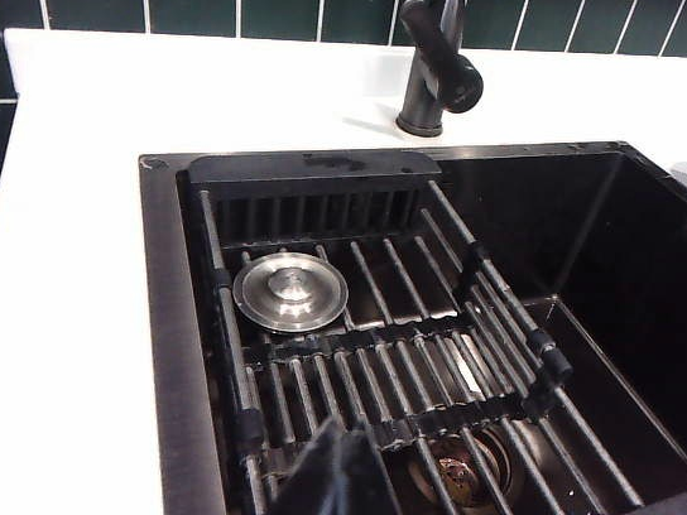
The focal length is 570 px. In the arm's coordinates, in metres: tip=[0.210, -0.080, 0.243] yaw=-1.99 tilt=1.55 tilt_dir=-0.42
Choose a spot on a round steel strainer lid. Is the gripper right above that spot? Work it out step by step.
Round steel strainer lid: at (289, 292)
Where the gripper would land: below the image
Offset right in the image ~ -0.054 m
Offset up in the image ~ 0.275 m
Image right, in the arm's axes = (cos(yaw), sin(yaw)) = (cos(-1.99), sin(-1.99)) = (-0.407, -0.913)
Image up, in the arm's axes = (-sin(yaw), cos(yaw)) = (0.913, -0.407)
Move = offset right * image right + offset up * image up = -0.054 * (-0.407, -0.913) + 0.275 * (0.913, -0.407) = (0.273, -0.063) m
Goal = tip + move = (0.210, -0.080) + (0.273, -0.063) = (0.483, -0.143) m
Distance to move = sqrt(0.273**2 + (-0.063)**2) = 0.280 m
Lined up (within 0.02 m)? 0.280 >= 0.02, so no
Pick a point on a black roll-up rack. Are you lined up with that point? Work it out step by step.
Black roll-up rack: at (382, 351)
Where the gripper would land: below the image
Offset right in the image ~ 0.020 m
Offset up in the image ~ 0.248 m
Image right, in the arm's axes = (cos(yaw), sin(yaw)) = (cos(-1.99), sin(-1.99)) = (-0.407, -0.913)
Image up, in the arm's axes = (-sin(yaw), cos(yaw)) = (0.913, -0.407)
Move = offset right * image right + offset up * image up = 0.020 * (-0.407, -0.913) + 0.248 * (0.913, -0.407) = (0.218, -0.119) m
Goal = tip + move = (0.210, -0.080) + (0.218, -0.119) = (0.428, -0.199) m
Distance to move = sqrt(0.218**2 + (-0.119)**2) = 0.248 m
Lined up (within 0.02 m)? 0.248 >= 0.02, so no
